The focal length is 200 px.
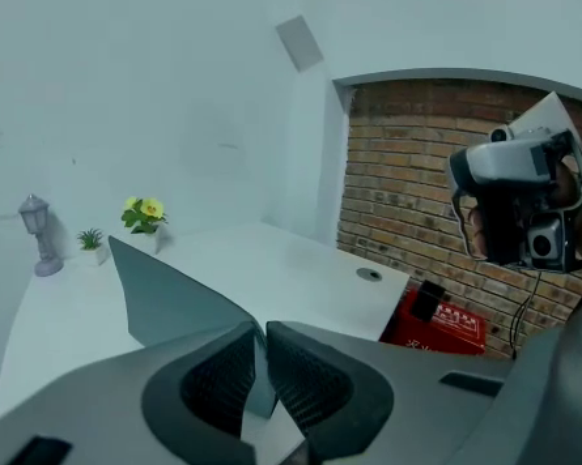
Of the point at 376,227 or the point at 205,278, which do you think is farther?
the point at 376,227

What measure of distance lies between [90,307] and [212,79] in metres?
0.698

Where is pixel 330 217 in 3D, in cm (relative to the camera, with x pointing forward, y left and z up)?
(97.9, -19.4, 7.3)

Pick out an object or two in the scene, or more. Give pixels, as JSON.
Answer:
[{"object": "cover", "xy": [171, 293]}]

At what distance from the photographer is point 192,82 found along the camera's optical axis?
456 millimetres

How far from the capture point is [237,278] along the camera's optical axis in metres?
0.404

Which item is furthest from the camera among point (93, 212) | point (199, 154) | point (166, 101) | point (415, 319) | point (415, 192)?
point (415, 192)

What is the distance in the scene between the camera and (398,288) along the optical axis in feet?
1.438

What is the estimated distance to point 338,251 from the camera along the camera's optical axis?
0.614m

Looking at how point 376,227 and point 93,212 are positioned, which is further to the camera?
point 376,227

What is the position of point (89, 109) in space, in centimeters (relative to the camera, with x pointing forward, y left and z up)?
(27.3, 46.8, 30.3)

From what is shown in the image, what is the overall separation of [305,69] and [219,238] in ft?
2.680

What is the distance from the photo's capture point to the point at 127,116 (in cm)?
35.3

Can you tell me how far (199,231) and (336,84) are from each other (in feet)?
2.831

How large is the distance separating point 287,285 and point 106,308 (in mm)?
348

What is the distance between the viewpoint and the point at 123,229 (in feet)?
1.385

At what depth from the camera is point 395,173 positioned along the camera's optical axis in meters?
0.813

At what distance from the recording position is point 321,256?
1.849 ft
